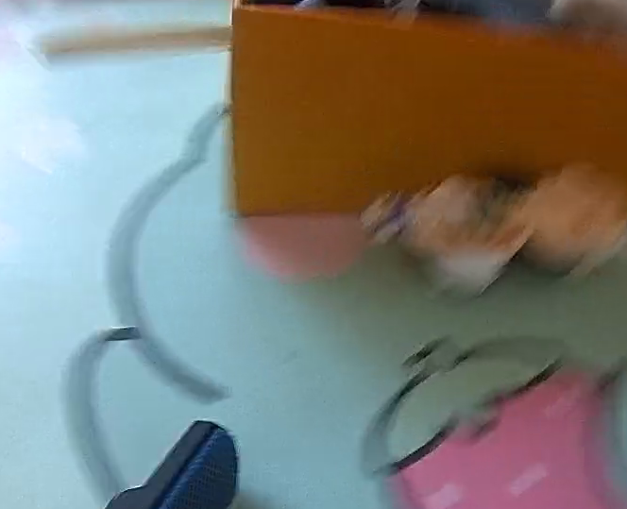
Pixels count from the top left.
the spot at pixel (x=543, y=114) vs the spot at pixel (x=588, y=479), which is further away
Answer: spot at pixel (x=543, y=114)
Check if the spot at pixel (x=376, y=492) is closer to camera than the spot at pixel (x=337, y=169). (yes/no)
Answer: Yes.
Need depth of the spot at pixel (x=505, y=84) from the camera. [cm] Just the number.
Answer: 15.5
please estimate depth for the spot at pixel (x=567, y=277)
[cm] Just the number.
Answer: 18.8
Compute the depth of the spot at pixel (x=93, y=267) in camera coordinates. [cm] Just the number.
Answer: 16.7
